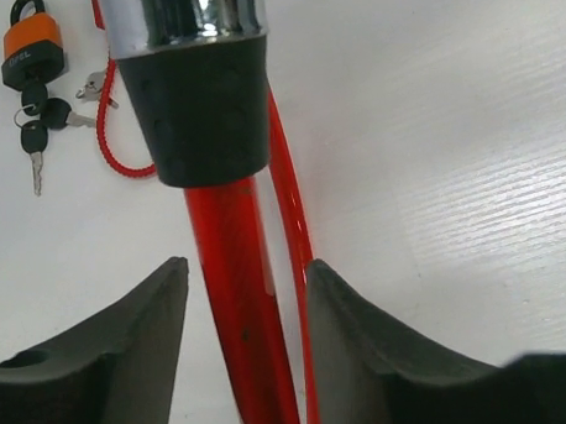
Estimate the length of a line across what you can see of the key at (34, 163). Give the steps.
Real size: about 4.9 cm
Endpoints: (34, 120), (34, 189)
Size in the image = 189 - 120 = 69 px
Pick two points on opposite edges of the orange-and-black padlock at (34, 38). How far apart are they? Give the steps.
Real size: about 4.1 cm
Endpoints: (4, 44), (59, 35)
Size in the image = sqrt((59 - 4)^2 + (44 - 35)^2) = 56 px
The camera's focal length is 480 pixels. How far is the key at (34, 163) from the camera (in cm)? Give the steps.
Depth = focal length * real size / size in the image = 480 * 4.9 / 69 = 34.1 cm
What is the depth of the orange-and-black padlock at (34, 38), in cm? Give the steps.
Depth = focal length * real size / size in the image = 480 * 4.1 / 56 = 35.1 cm
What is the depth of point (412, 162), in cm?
24.2
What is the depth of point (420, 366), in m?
0.070
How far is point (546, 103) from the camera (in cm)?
22.1
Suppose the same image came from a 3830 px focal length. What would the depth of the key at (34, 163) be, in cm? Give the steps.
Depth = focal length * real size / size in the image = 3830 * 4.9 / 69 = 272.0 cm
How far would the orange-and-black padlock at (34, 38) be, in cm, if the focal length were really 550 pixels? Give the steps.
Depth = focal length * real size / size in the image = 550 * 4.1 / 56 = 40.3 cm
